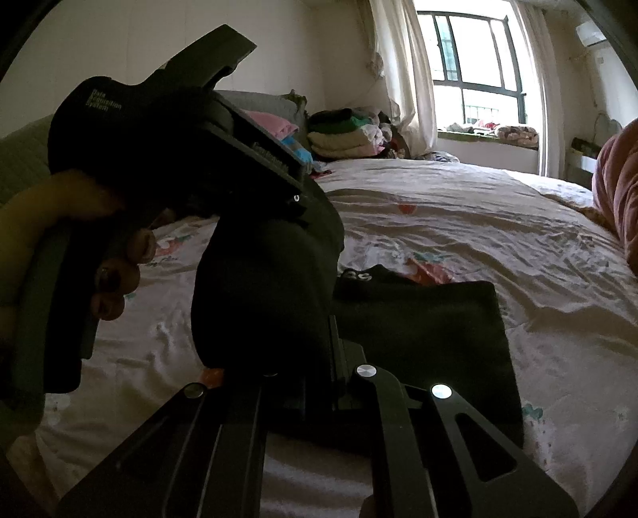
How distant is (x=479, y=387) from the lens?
0.145 metres

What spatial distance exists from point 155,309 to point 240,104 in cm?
129.4

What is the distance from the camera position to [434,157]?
6.572ft

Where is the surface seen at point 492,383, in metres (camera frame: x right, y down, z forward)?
(0.143, 0.100, 0.143)

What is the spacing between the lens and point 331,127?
163.2cm

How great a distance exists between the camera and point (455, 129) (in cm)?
212.6

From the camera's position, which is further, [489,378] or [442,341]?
[442,341]

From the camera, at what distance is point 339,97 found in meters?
2.315

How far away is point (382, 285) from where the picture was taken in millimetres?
309

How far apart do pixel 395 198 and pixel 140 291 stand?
64.9 centimetres

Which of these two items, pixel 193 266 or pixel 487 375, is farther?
pixel 193 266

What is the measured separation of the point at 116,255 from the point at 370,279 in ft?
0.958

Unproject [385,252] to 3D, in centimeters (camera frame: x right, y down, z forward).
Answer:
(11.6, -1.5, 40.7)

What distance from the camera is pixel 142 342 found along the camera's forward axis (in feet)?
0.831

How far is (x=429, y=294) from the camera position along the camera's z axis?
27.1 cm

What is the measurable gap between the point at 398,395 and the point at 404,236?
1.374 feet

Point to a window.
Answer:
(478,67)

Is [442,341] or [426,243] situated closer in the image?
[442,341]
